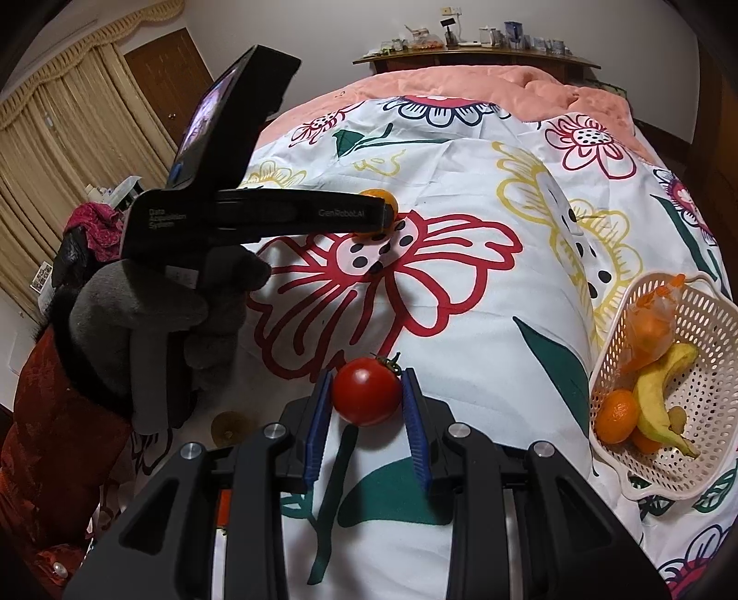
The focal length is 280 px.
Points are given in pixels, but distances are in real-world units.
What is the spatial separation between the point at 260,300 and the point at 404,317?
0.11 m

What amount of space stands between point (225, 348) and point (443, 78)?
940mm

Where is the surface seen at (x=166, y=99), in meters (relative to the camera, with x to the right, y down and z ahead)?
(-2.400, -2.454, 2.067)

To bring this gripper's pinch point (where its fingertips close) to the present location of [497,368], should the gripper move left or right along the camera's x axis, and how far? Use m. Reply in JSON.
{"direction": "right", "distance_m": 0.060}

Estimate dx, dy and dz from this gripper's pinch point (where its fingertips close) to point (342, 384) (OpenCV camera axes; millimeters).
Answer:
(-11, -5, -20)

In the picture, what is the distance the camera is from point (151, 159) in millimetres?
2181

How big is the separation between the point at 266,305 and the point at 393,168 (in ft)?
0.59

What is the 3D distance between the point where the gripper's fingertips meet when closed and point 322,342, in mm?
53

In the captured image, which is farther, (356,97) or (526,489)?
(356,97)

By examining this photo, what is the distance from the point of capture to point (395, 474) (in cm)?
10.2

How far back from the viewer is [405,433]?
114mm

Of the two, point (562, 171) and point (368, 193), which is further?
point (562, 171)

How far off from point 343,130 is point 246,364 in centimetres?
45.3

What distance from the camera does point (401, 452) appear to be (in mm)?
109

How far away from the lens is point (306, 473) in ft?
0.21

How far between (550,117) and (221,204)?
0.66 m

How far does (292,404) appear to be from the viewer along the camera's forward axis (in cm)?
9.3

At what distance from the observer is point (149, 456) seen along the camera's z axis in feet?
0.44

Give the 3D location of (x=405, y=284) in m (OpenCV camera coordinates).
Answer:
(0.024, -0.012, 0.178)

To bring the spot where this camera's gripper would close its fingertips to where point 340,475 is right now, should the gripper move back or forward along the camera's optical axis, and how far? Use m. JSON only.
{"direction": "back", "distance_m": 0.019}

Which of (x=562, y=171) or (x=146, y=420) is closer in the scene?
(x=146, y=420)

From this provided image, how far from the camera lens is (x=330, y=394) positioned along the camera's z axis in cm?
10.8

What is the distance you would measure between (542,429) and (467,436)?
0.06m

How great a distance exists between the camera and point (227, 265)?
0.434 feet

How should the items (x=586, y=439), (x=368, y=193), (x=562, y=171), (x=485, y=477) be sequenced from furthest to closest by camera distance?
(x=562, y=171)
(x=368, y=193)
(x=586, y=439)
(x=485, y=477)

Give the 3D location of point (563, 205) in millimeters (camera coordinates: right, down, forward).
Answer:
(228, -115, 257)

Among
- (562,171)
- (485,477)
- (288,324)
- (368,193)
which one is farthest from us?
(562,171)
